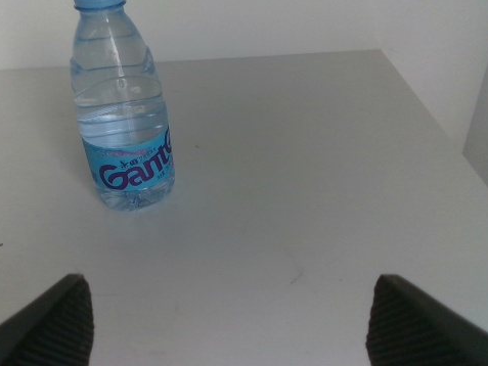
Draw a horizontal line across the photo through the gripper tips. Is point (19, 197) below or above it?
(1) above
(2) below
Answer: (1) above
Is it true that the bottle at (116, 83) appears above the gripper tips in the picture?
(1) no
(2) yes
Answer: (2) yes
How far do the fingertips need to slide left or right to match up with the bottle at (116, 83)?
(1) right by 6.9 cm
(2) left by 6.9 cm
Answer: (2) left by 6.9 cm
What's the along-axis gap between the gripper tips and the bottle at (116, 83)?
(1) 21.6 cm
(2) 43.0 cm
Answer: (1) 21.6 cm
